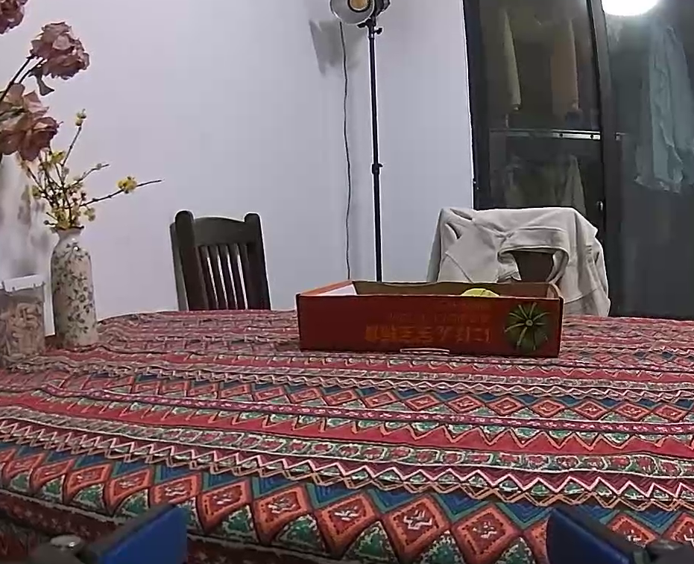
**Estimate the real-world distance between the surface at (x=537, y=487) and the surface at (x=27, y=319).**
It comes to 72.4 cm.

**Find the distance between the surface at (x=686, y=291) and the camera.**
It's 233.2 cm away.

**Depth-wise, how much farther is the surface at (x=226, y=217) than the surface at (x=537, y=487)?**
Estimated 119.7 cm.

**Please verify whether the lens is less than 150 cm from the surface at (x=27, y=319). Answer yes or no.**
Yes

**Please compute the straight-line distance between the surface at (x=226, y=217) and the surface at (x=67, y=359).**
Estimated: 83.9 cm.

